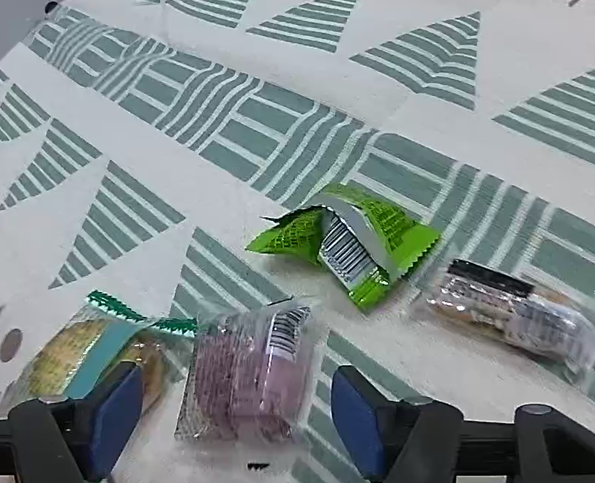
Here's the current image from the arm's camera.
Estimate the distance between the camera and the spot at (131, 348). Answer: 19.9 cm.
How far is the green packet at (345, 241) from the pink packet at (249, 372)? Answer: 5.5 cm.
The spot at (296, 357) — depth? Answer: 18.2 cm.
What is the direct line distance between the cracker packet at (88, 354) and the spot at (459, 366)? Answer: 13.7 cm.
In terms of distance from the camera, does the cracker packet at (88, 354) exceed the spot at (197, 107)? Return a boolean. Answer: False
